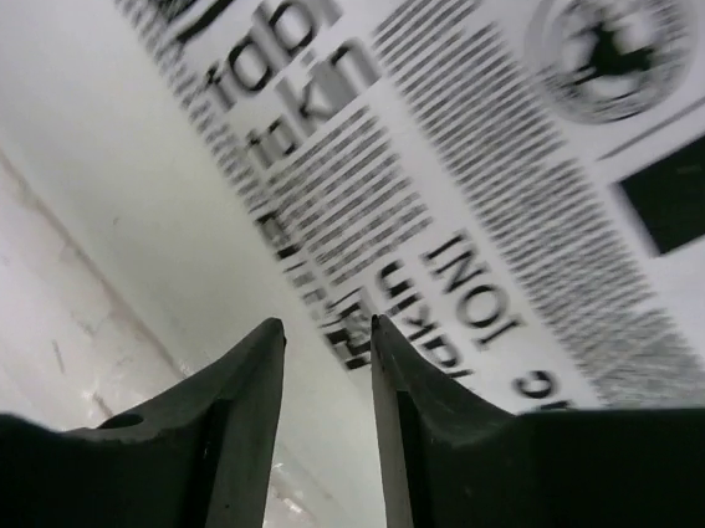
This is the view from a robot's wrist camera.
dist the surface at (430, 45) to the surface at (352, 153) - 2 in
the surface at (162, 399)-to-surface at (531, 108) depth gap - 3 in
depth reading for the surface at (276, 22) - 7 in
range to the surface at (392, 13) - 7 in
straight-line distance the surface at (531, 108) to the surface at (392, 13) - 2 in
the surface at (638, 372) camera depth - 7 in
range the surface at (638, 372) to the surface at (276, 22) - 7 in
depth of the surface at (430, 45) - 7 in
